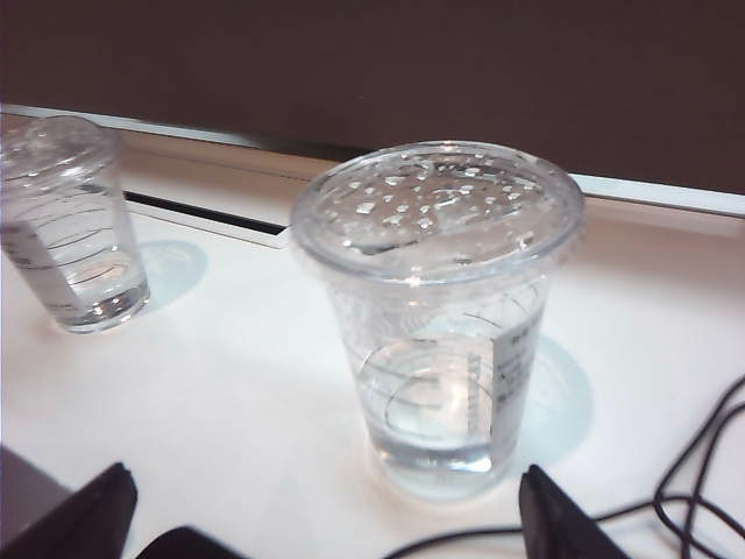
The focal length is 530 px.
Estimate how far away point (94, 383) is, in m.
0.30
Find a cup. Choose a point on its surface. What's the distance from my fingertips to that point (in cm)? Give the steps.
Where the fingertips would meet: at (329, 484), depth ≈ 9.6 cm
Cup: at (68, 238), depth ≈ 29.8 cm
Forward = object depth - fingertip depth = 29.8 - 9.6 = 20.2 cm
Right of the fingertips ≈ -16.5 cm
Down from the fingertips ≈ -5.9 cm
Distance = √(forward² + right² + down²) = √(20.2² + (-16.5)² + (-5.9)²) = 26.7 cm
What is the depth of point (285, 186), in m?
0.49
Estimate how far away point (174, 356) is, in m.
0.31
